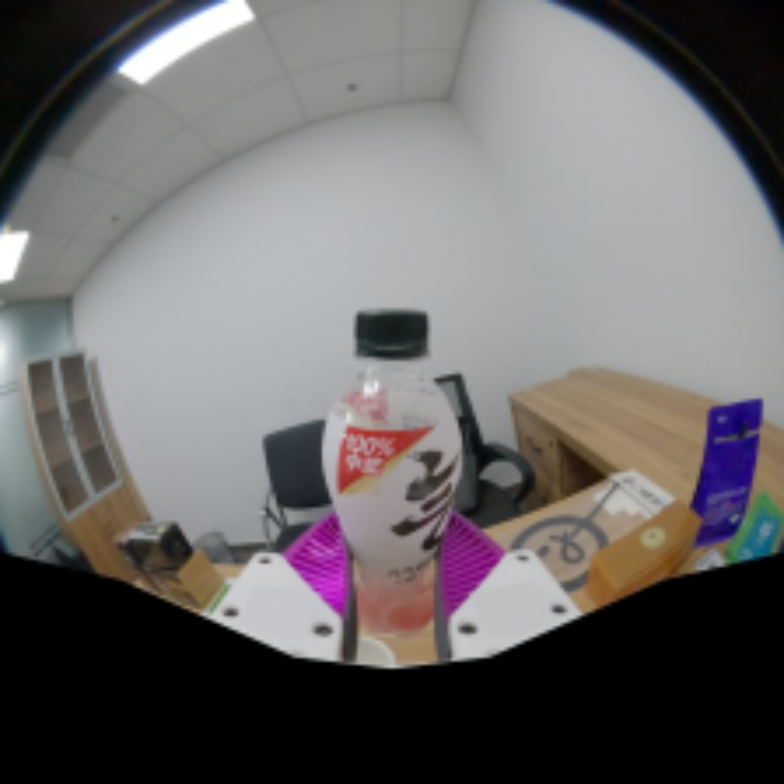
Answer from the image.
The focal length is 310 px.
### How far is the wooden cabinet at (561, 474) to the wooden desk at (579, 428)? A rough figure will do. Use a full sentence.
From the wooden cabinet at (561, 474) to the wooden desk at (579, 428) it is 19 cm.

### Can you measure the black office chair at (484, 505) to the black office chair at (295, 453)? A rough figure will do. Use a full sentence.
The vector from the black office chair at (484, 505) to the black office chair at (295, 453) has a length of 85 cm.

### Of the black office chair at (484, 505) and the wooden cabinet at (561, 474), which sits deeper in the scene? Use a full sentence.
Looking at the black office chair at (484, 505) and the wooden cabinet at (561, 474), the one further back is the black office chair.

